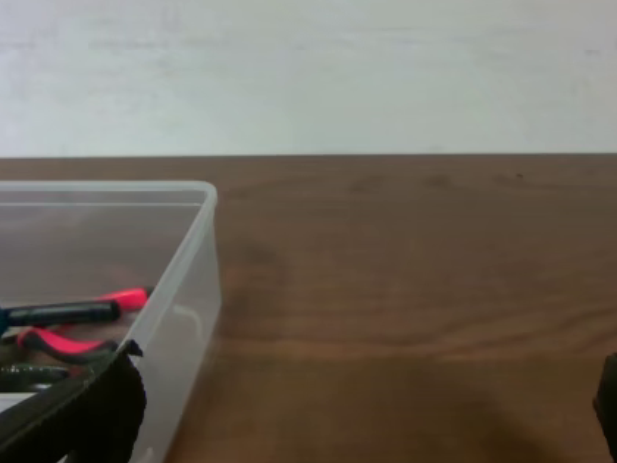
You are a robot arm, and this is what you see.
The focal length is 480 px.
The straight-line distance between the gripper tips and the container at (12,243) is thirty-five centimetres.
